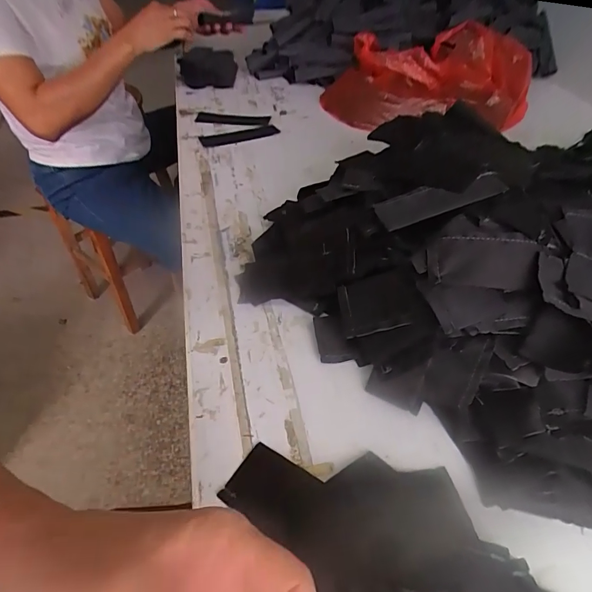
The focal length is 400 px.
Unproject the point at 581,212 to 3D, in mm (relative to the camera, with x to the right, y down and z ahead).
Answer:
(258, -76, 365)

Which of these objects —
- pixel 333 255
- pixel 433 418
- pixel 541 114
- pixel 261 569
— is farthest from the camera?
pixel 541 114

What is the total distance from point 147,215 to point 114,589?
106.9cm

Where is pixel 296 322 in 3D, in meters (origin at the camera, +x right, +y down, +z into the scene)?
(0.001, 0.030, 0.447)

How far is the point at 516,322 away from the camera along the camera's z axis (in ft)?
1.077

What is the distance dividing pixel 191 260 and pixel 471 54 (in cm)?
64.1

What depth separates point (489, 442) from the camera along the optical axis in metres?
0.330

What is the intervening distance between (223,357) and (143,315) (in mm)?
1228

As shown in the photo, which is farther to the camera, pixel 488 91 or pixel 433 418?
pixel 488 91

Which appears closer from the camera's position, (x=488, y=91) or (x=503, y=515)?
(x=503, y=515)

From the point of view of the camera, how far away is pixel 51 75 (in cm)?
80.8

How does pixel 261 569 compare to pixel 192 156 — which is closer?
pixel 261 569

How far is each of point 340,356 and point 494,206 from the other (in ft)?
0.652

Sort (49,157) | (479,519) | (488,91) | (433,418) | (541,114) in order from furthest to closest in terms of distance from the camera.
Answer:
(49,157) → (541,114) → (488,91) → (433,418) → (479,519)

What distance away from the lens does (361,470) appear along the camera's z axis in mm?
328

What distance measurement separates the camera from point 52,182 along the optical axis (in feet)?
3.400

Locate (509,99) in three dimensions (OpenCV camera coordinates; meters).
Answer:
(0.385, -0.355, 0.727)

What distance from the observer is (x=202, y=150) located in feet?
2.510

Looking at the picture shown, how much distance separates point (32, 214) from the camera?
218.4 cm

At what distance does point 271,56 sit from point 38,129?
57.0cm

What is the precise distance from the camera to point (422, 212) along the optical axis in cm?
38.2

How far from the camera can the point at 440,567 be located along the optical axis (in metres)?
0.260

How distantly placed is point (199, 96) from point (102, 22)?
30.7 cm
